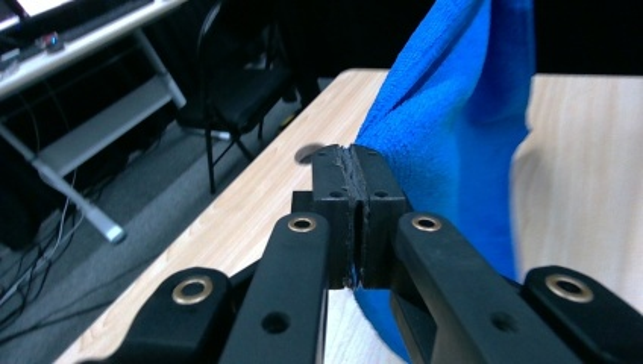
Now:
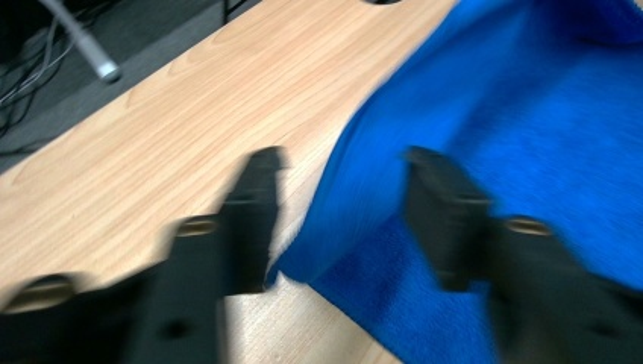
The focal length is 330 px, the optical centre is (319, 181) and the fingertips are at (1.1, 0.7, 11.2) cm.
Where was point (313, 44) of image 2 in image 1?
[274, 197]
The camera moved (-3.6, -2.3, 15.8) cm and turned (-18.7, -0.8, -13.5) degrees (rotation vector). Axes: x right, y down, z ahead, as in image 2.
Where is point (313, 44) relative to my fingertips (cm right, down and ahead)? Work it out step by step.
Match in image 1: (274, 197)
Lens distortion: small
With the camera's turn undone = (274, 197) rotated by (18.7, 0.8, 13.5) degrees = (287, 77)
Shift in y = 77 - 44 = 33 px
Pixels from centre = 77 - 181 = -104 px
Depth = (focal length * move down - pixels from centre * move ahead) / shift = (330 * (-2.3) - (-104) * 15.8) / 33 = (-759 - (-1643.2)) / 33 = 884.2 / 33 = 26.8 cm
Right of the camera = (x - centre x) * depth / focal length = (313 - 319) * 26.8 / 330 = -0.5 cm
Down from the camera = (y - centre y) * depth / focal length = (44 - 181) * 26.8 / 330 = -11.1 cm
From the fingertips = (right, down, depth) - fingertips = (-0.5, -11.1, 26.8) - (1.1, 0.7, 11.2) = (-1.6, -11.8, 15.6) cm
Is that point where the fingertips would close? no
